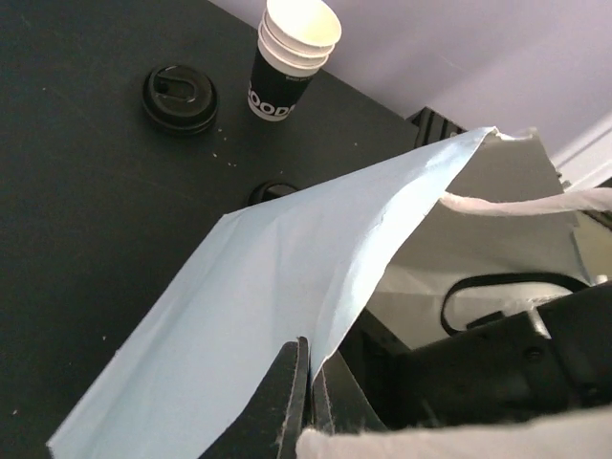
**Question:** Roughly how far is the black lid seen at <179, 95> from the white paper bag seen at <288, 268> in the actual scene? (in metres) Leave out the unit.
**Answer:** 0.369

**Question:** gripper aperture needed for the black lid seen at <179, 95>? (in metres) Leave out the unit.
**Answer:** 0.083

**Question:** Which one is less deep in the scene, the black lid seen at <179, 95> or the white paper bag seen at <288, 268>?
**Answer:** white paper bag

